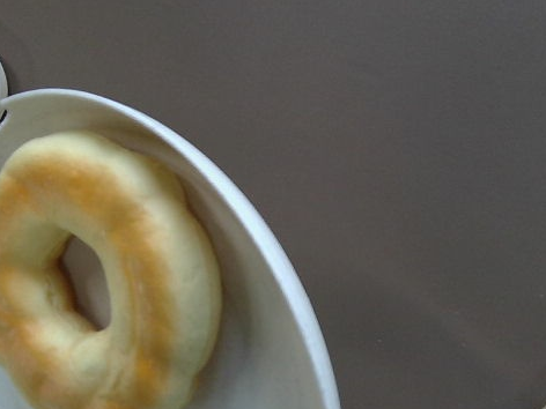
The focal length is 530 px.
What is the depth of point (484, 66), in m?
0.261
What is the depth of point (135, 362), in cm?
19.6
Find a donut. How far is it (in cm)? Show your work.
Location: (112, 380)
Endpoints: (35, 408), (147, 156)
Span in pixels = sqrt((147 - 35)^2 + (408 - 156)^2) = 276 px
True span ≈ 11.1 cm
Depth = focal length * true span / span in pixels = 530 * 11.1 / 276 = 21.3 cm
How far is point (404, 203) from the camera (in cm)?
27.9
